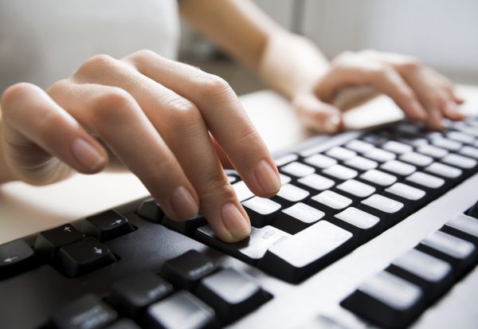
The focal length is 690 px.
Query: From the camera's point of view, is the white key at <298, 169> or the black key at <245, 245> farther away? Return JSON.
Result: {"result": "white key"}
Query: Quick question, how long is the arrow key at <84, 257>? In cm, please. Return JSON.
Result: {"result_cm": 1.7}
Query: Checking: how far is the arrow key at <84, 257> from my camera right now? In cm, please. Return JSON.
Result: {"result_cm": 22.0}
